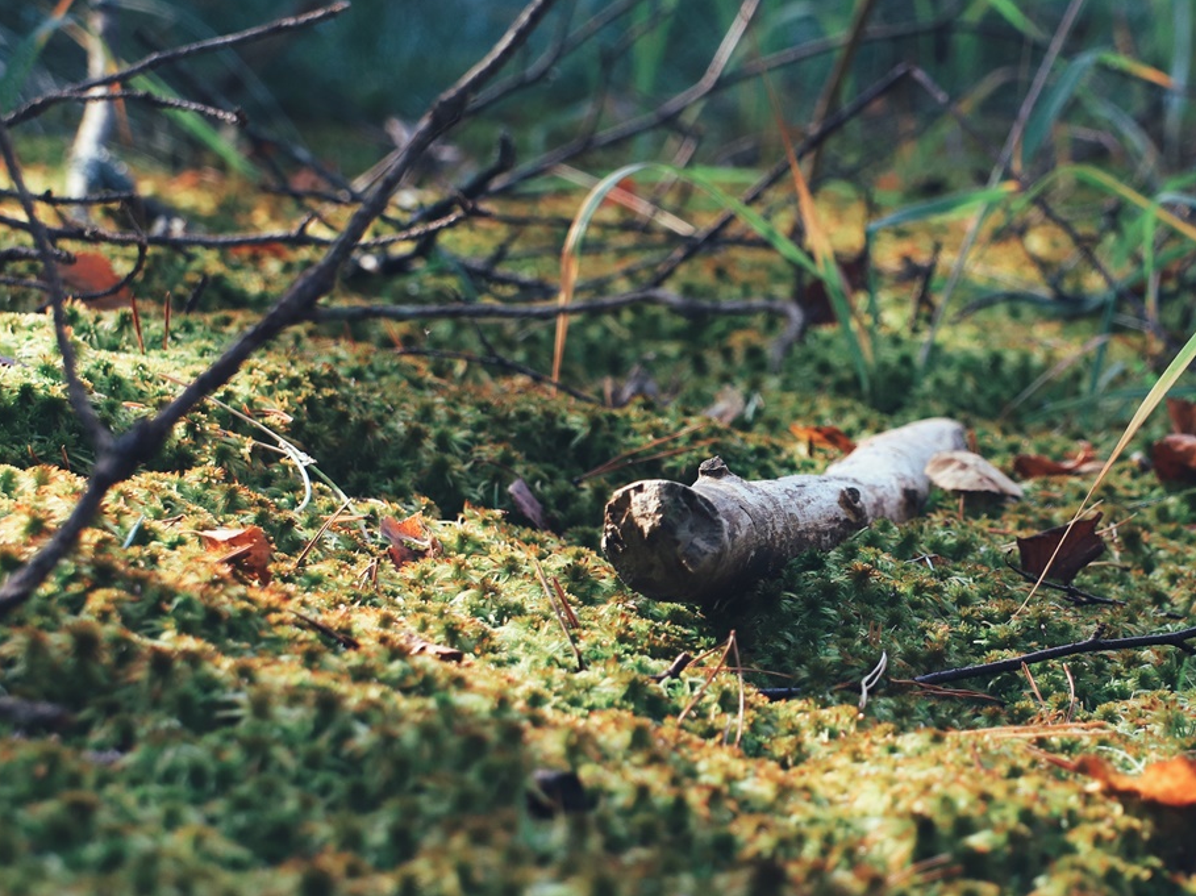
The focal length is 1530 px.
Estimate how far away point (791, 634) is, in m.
0.582
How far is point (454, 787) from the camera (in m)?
0.431
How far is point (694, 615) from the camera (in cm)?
58.7
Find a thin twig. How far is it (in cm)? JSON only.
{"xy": [1175, 636], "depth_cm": 56.1}
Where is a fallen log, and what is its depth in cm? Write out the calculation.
Location: (765, 516)
Edge pixels: (609, 558), (962, 445)
Size in pixels = sqrt((962 - 609)**2 + (558 - 445)**2) = 371 px
Physical size ~ 13.9 cm
Distance from the camera = focal length * physical size / size in pixels = 1530 * 13.9 / 371 = 57.3 cm
